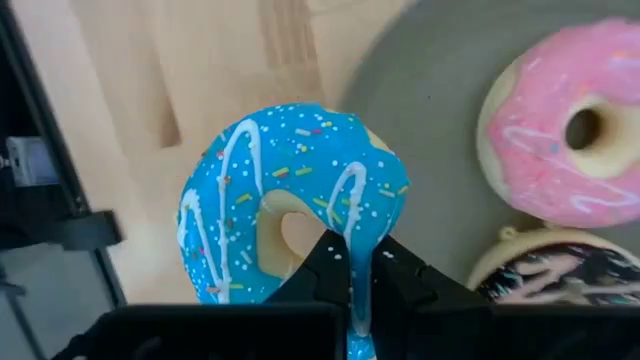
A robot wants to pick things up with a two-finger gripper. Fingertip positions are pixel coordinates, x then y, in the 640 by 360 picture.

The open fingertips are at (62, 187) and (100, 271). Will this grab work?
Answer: Yes

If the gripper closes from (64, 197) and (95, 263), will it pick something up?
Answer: Yes

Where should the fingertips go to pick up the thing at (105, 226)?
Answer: [[68, 200], [93, 260]]

